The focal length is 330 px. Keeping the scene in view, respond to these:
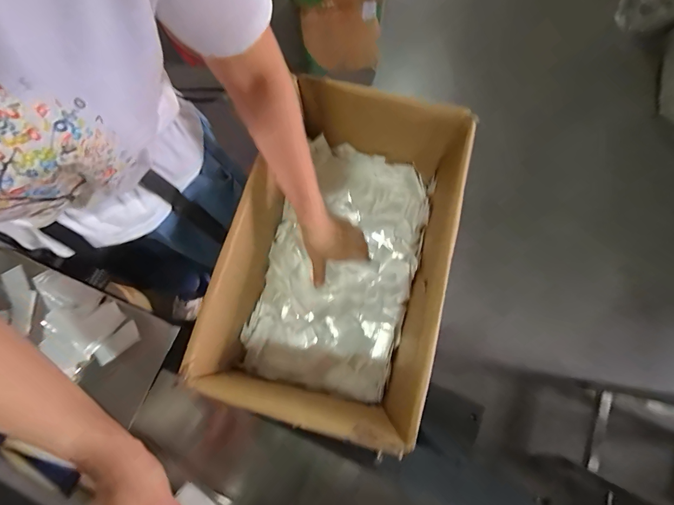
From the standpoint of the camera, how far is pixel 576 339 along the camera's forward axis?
1131mm

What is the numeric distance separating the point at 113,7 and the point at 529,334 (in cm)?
132.6

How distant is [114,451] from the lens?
304 mm

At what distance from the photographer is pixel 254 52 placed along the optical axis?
346mm

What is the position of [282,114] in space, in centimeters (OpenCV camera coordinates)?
(-6.5, -16.5, 39.5)

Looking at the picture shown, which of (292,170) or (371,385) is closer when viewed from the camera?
(292,170)

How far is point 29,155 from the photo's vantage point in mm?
210

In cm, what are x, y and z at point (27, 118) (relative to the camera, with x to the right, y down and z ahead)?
(-18.1, -7.8, 19.3)

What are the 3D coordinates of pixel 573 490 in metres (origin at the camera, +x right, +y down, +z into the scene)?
(0.741, 0.744, 1.031)

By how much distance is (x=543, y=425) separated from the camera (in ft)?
3.86

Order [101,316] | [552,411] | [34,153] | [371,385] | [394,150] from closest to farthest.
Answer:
1. [34,153]
2. [101,316]
3. [371,385]
4. [394,150]
5. [552,411]

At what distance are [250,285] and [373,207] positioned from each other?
290mm

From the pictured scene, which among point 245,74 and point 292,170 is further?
point 292,170

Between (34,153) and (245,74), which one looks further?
(245,74)

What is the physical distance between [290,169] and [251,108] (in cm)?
8.5

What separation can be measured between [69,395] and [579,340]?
4.474ft

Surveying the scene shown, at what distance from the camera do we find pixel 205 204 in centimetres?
52.9

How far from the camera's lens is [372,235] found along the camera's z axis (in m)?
0.67

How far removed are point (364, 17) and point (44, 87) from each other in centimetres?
147.8

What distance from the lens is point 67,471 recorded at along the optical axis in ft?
1.46

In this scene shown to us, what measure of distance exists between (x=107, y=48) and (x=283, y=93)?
7.92 inches

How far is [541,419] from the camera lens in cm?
118.9

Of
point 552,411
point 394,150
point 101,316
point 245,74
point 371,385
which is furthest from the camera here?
point 552,411
